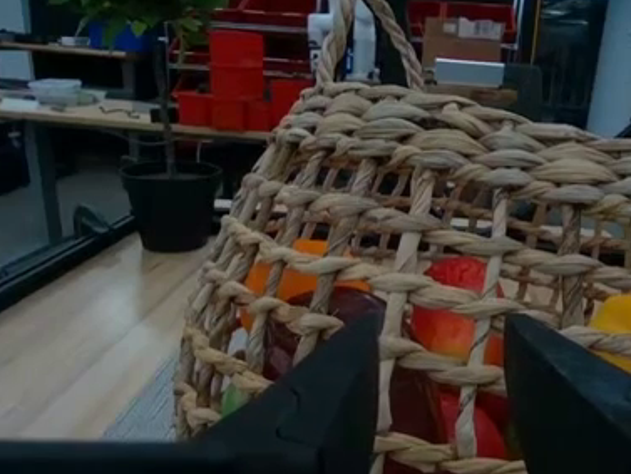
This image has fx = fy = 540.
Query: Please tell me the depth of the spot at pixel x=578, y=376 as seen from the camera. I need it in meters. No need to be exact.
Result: Close to 0.07 meters.
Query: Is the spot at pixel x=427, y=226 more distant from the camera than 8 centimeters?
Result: Yes.
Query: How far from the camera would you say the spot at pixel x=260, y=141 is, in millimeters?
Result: Somewhere near 2217 millimeters.
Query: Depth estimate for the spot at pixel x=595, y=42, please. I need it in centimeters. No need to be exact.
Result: I'd say 413 centimeters.
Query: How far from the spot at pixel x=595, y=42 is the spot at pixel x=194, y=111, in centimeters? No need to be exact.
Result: I'd say 345 centimeters.
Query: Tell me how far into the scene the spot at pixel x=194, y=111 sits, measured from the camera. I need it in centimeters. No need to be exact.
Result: It's roughly 232 centimeters from the lens.
